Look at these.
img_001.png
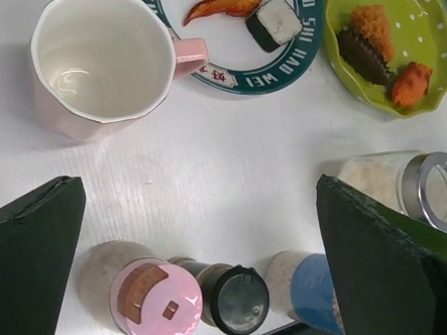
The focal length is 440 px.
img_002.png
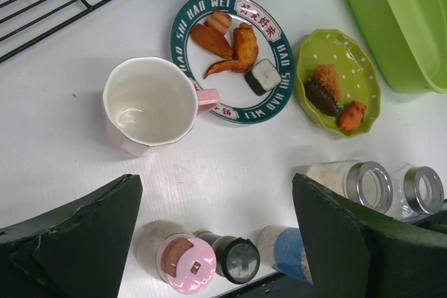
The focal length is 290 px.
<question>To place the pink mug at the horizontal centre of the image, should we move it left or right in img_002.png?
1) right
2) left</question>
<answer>1</answer>
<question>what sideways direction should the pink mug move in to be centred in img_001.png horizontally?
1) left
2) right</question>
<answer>2</answer>
